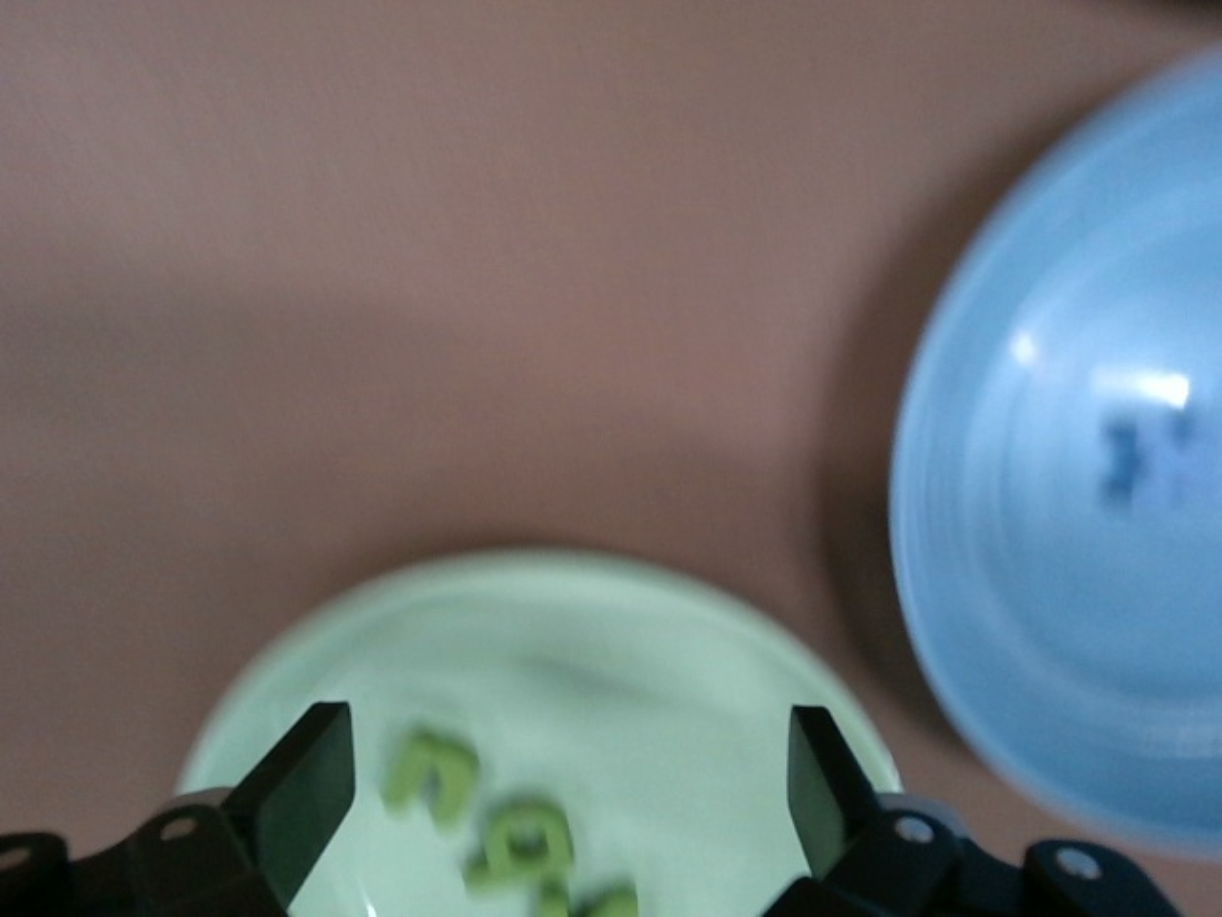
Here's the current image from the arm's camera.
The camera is 19.5 cm above the table.
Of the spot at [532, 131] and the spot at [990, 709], the spot at [990, 709] is higher.
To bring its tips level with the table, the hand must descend 4.5 cm.
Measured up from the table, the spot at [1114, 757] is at 1.7 cm.
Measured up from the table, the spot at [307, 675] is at 1.8 cm.
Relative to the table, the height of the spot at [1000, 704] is 2.0 cm.
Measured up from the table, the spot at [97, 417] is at 0.0 cm.
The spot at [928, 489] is 1.7 cm above the table.
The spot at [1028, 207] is 2.2 cm above the table.
